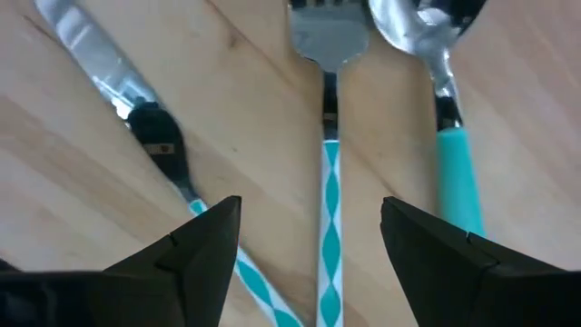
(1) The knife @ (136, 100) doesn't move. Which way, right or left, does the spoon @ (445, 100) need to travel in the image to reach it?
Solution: Left.
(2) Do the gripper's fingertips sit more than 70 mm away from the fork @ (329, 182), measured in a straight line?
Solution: Nope.
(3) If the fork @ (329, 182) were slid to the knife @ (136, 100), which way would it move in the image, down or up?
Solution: Up.
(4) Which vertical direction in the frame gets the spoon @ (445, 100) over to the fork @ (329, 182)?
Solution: Down.
